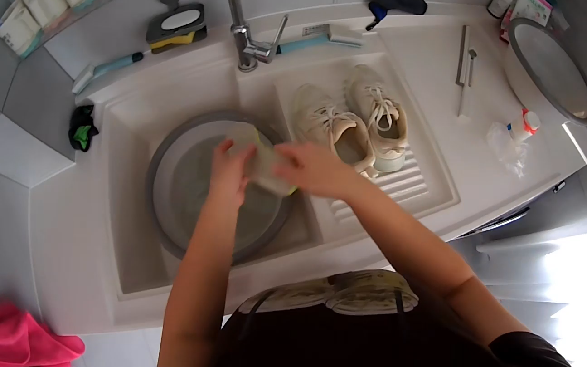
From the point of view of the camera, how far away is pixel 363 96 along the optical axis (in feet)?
1.750

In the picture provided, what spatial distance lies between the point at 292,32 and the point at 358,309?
62.4 cm

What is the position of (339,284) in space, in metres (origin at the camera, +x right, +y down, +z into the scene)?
(0.041, 0.096, 0.250)

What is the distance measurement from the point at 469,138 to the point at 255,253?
21.99 inches

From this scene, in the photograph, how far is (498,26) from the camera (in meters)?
0.646

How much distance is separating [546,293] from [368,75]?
1.212 m

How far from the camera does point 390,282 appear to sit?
239 millimetres

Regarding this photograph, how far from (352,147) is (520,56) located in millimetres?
507

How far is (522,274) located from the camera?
90.5 cm

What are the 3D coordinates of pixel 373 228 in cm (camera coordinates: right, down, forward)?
(10.1, 5.7, 34.1)

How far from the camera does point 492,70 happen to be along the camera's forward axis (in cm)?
59.9

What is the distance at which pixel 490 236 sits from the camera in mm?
1313

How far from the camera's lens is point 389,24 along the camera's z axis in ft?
2.118

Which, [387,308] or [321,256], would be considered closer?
[387,308]

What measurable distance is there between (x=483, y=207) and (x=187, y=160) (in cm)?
74.7

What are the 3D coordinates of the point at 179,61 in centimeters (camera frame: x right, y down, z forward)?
(-28.9, -29.4, 59.6)

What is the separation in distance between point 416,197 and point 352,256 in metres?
0.190

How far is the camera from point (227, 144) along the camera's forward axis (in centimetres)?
52.1

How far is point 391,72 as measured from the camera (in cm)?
60.5
